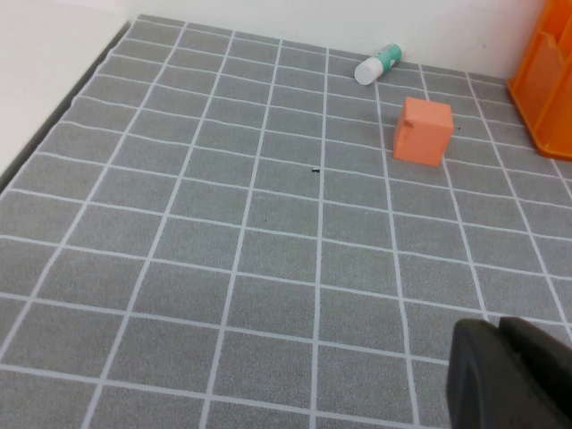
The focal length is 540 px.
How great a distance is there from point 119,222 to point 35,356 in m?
0.10

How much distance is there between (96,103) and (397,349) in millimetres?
293

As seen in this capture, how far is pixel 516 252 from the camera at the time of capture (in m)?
0.35

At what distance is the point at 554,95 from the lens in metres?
0.42

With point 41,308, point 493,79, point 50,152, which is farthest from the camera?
point 493,79

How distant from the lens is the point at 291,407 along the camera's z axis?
252 millimetres

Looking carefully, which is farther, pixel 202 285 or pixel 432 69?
pixel 432 69

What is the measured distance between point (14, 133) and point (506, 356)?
374 mm

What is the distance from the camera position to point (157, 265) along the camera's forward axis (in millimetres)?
304

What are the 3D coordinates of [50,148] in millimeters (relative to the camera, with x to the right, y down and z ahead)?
(-158, -50, 370)

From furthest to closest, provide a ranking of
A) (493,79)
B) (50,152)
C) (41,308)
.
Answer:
(493,79), (50,152), (41,308)

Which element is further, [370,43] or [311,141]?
[370,43]

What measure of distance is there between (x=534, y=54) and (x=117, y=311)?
41.3 centimetres

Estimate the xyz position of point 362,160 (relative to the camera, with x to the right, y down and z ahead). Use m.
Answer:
(0.061, -0.047, 0.412)

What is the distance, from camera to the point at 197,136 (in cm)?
40.5

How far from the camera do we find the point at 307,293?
305mm

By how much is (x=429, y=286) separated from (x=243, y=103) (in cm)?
22.2

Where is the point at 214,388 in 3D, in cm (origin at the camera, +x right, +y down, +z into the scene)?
(-3.2, 7.8, 25.3)

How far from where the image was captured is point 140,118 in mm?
413

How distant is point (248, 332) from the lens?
27.9 cm

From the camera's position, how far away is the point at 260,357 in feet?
0.88

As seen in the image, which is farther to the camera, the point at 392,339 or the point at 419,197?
the point at 419,197

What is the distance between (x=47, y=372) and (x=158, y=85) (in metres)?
0.28
